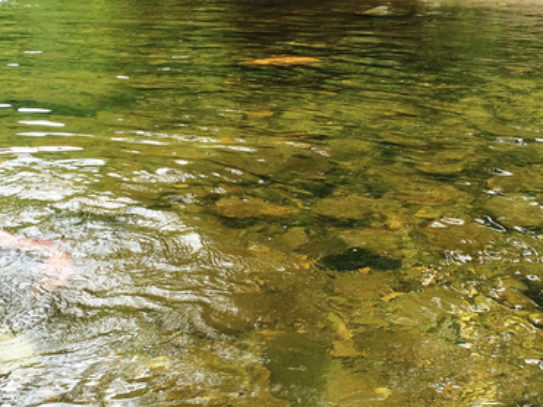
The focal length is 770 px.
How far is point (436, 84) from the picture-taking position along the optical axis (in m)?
8.50

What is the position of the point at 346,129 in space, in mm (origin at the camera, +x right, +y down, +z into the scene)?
(641, -628, 6714)

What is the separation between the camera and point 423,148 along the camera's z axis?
6163 millimetres

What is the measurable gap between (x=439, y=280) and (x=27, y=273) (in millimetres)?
2102

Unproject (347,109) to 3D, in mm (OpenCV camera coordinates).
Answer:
(721, -886, 7422)

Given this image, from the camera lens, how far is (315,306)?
3.64 meters

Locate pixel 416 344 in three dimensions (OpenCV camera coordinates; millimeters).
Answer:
(620, 605, 3269)

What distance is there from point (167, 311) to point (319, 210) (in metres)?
1.57

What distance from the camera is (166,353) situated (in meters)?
3.22

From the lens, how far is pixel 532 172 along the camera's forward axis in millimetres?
5509

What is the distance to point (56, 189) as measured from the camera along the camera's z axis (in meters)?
5.35

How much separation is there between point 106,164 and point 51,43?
19.2 ft

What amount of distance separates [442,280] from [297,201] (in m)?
1.41

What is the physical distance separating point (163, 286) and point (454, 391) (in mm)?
1631

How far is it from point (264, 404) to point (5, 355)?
1132 millimetres

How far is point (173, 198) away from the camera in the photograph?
5158 millimetres

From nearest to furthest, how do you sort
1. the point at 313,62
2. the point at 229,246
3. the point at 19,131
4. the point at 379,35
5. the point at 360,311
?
the point at 360,311 < the point at 229,246 < the point at 19,131 < the point at 313,62 < the point at 379,35

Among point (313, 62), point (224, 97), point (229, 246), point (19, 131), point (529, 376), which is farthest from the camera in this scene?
point (313, 62)

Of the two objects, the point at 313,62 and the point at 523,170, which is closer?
the point at 523,170

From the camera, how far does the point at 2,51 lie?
10325 millimetres

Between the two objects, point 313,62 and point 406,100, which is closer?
point 406,100

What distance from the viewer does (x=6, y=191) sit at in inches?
210
